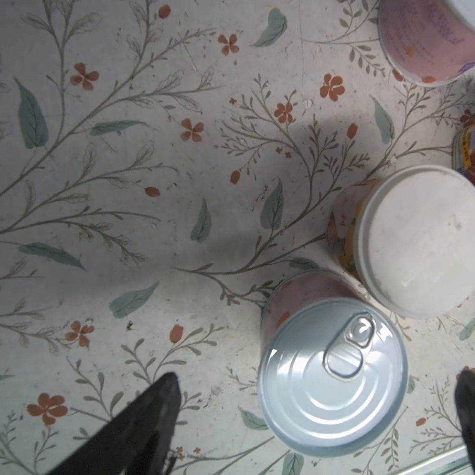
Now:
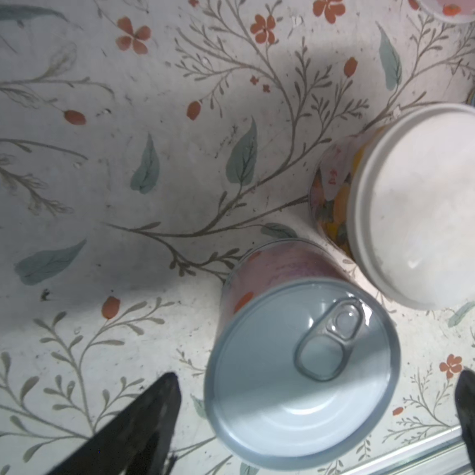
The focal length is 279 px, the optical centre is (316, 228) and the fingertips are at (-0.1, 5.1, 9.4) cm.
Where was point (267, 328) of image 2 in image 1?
[300, 339]
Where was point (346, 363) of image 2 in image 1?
[364, 365]
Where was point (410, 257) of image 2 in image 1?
[402, 279]
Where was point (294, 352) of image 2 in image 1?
[322, 357]
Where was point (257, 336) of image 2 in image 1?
[293, 346]
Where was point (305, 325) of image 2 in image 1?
[329, 335]
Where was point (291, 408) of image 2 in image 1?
[323, 403]
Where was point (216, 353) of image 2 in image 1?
[263, 360]
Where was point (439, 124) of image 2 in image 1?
[414, 181]
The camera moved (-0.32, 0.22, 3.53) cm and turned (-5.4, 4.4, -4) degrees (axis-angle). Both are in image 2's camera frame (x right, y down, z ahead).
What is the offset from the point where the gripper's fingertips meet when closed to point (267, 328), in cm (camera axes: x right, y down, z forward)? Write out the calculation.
Match in image 1: (300, 339)
Lens distortion: small, but non-square pixels can throw off triangulation
Depth ≈ 9.8 cm
Right of the camera ≈ -1.7 cm
Down from the camera ≈ 3.3 cm
Offset = (right, down, depth) - fingertips = (-1.7, 3.3, 9.8) - (-0.1, 5.1, 9.4) = (-1.6, -1.8, 0.4) cm
Is that point where the fingertips would close? maybe
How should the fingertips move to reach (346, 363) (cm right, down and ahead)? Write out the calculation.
Match in image 1: (364, 365)
Lens distortion: small, but non-square pixels can throw off triangulation
Depth ≈ 10.8 cm
Right of the camera ≈ 1.2 cm
Down from the camera ≈ 4.9 cm
Offset = (right, down, depth) - fingertips = (1.2, 4.9, 10.8) - (-0.1, 5.1, 9.4) = (1.3, -0.2, 1.4) cm
Is that point where the fingertips would close? maybe
